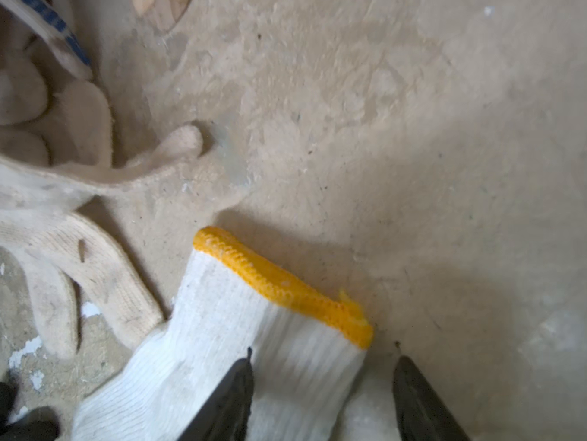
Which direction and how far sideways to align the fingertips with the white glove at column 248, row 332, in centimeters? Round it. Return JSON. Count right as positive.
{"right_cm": -3}
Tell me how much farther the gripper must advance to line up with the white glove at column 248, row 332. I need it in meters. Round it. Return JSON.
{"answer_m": 0.01}
